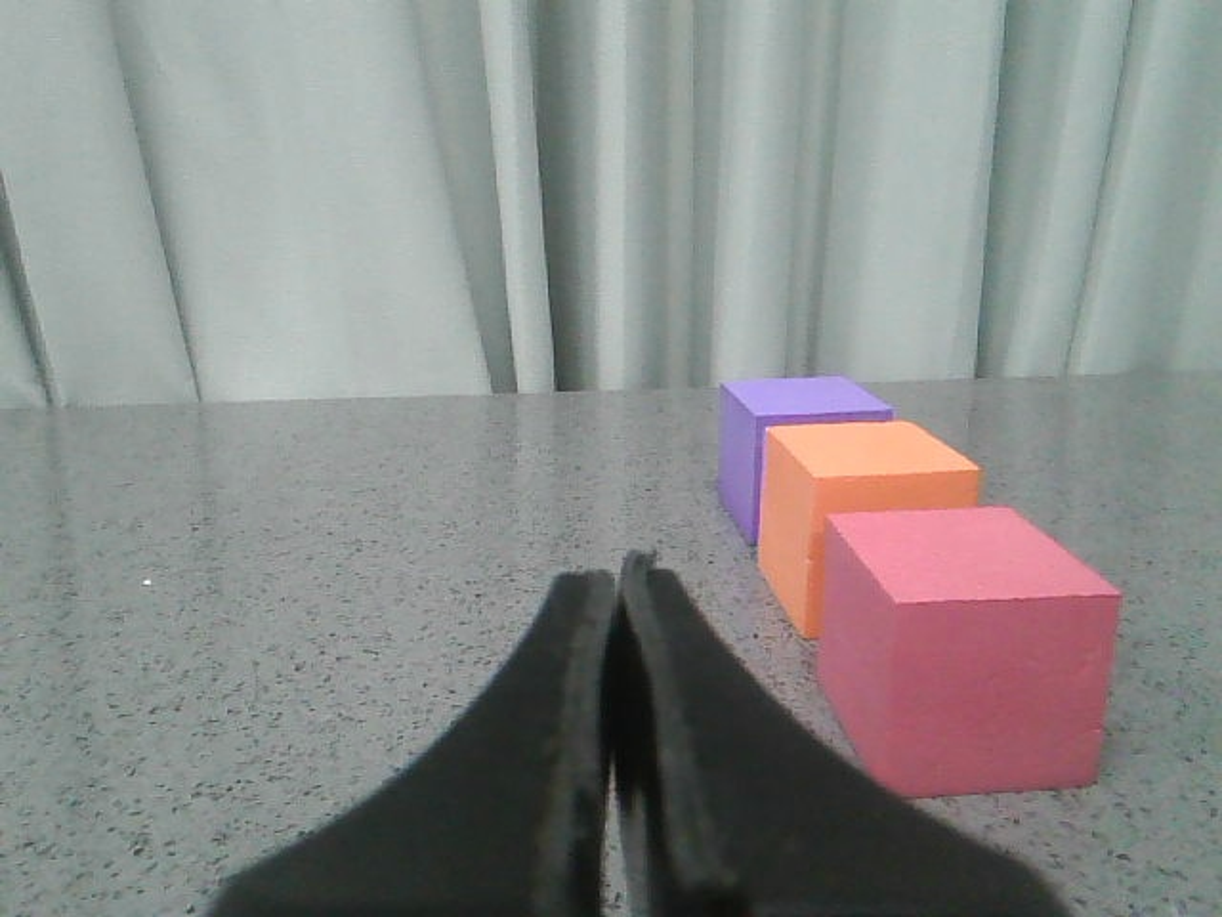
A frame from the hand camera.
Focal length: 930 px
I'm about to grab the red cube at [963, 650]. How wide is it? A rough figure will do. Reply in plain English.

Something like 81 mm.

